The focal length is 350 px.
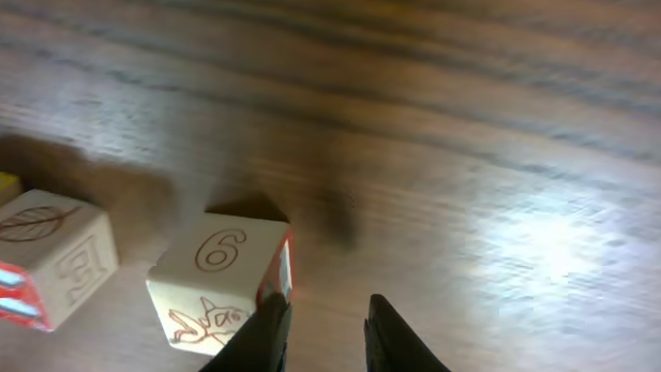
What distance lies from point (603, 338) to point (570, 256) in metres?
0.035

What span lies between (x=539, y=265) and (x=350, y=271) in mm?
55

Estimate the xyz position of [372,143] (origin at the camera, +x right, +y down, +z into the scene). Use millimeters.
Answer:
(11, -11, 90)

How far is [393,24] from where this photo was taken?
7.5cm

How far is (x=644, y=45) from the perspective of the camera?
6.9cm

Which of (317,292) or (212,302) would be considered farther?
(317,292)

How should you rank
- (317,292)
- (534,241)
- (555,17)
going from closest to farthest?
(555,17)
(534,241)
(317,292)

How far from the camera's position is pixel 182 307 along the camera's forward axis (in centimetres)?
9.0

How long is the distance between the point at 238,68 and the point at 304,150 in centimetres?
2.7

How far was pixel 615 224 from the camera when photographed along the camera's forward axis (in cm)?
8.8

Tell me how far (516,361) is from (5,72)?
0.613 feet

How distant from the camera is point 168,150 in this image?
0.103 metres

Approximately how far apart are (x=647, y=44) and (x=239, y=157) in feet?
0.313

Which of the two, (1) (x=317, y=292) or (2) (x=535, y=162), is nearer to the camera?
(2) (x=535, y=162)

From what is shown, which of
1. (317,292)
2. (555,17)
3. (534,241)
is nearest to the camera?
(555,17)

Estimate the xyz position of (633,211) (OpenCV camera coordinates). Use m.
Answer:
(0.075, 0.006, 0.086)

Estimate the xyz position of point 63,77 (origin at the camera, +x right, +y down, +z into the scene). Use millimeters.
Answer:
(-76, -31, 97)

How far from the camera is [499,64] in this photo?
0.247 ft

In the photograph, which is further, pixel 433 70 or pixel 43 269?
pixel 43 269

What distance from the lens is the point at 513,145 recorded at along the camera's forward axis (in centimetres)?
8.3

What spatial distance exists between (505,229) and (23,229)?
144mm

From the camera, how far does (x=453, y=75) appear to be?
78mm

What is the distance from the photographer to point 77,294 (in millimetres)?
114
